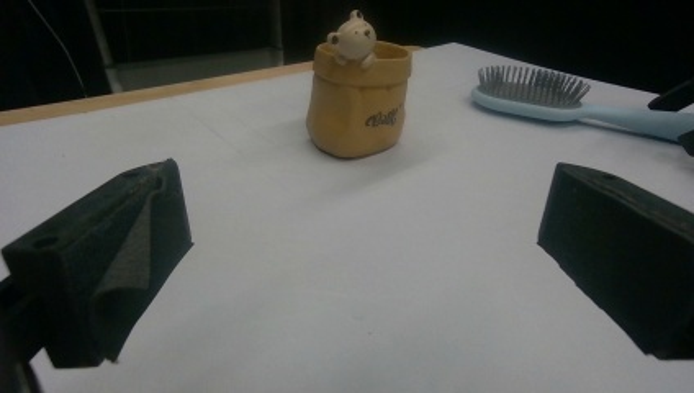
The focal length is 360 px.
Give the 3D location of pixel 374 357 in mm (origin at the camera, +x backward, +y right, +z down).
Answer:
(-153, 11, 69)

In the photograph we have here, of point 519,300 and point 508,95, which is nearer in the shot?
point 519,300

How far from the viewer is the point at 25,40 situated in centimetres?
121.5

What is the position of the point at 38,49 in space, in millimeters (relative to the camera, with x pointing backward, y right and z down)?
(-1254, -1098, -523)

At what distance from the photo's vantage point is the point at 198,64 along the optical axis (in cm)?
163.1

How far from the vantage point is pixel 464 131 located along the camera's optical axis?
13.83 inches

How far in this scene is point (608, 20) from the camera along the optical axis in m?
0.812

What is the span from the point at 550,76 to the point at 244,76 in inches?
14.69

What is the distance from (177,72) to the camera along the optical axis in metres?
1.594

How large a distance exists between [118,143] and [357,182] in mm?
202

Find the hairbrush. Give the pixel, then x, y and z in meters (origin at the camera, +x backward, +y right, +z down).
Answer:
(565, 102), at (-0.373, 0.231, -0.100)

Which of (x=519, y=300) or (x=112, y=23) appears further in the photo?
(x=112, y=23)

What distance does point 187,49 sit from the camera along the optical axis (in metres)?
1.577

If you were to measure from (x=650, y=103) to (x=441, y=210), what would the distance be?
0.325 m

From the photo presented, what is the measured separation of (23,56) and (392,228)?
1.565 m

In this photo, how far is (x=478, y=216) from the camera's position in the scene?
0.787ft

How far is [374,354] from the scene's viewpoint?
15.4 centimetres

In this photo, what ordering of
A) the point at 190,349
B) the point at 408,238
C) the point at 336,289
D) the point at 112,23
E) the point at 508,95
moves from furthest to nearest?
the point at 112,23 → the point at 508,95 → the point at 408,238 → the point at 336,289 → the point at 190,349
